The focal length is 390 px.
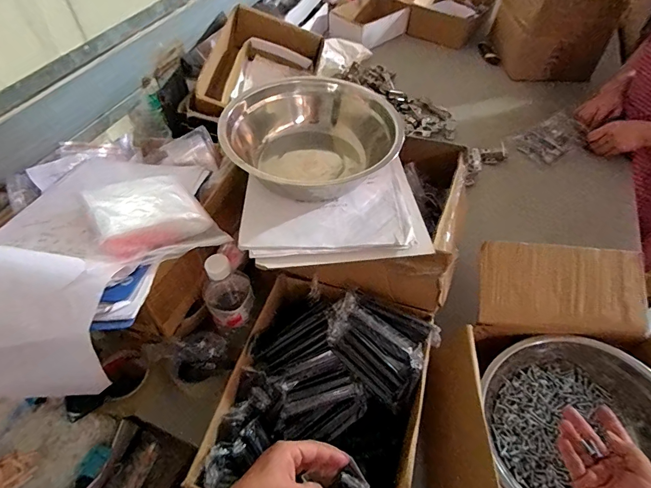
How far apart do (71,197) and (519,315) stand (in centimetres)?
66.0

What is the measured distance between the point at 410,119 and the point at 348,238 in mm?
634

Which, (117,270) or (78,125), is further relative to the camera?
(78,125)

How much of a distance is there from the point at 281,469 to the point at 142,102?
67.1 centimetres

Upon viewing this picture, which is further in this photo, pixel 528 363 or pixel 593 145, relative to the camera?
pixel 593 145

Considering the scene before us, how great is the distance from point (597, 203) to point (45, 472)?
1.126 metres

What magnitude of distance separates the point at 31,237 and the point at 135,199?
0.444ft

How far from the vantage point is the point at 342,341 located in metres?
0.551

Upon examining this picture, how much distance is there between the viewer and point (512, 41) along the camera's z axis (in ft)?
4.055

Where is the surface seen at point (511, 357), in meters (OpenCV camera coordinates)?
(0.279, 0.171, 0.582)

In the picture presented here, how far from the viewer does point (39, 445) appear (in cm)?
54.5

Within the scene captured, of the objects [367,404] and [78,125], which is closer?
[367,404]

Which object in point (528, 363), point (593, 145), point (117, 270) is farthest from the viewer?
point (593, 145)

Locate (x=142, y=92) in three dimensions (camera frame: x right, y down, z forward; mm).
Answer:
(-343, -283, 723)

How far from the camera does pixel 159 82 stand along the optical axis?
748 millimetres

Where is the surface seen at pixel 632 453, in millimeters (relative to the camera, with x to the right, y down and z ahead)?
(332, 226, 418)

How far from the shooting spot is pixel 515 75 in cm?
124.0

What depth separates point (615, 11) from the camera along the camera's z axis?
3.485 feet

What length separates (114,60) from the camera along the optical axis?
65.0 centimetres

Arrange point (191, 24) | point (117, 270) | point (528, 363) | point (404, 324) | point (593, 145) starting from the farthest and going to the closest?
point (593, 145) > point (191, 24) > point (528, 363) > point (404, 324) > point (117, 270)

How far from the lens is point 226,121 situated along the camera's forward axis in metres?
0.530

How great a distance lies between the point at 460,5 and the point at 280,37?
93.8 cm

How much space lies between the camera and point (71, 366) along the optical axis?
16.82 inches
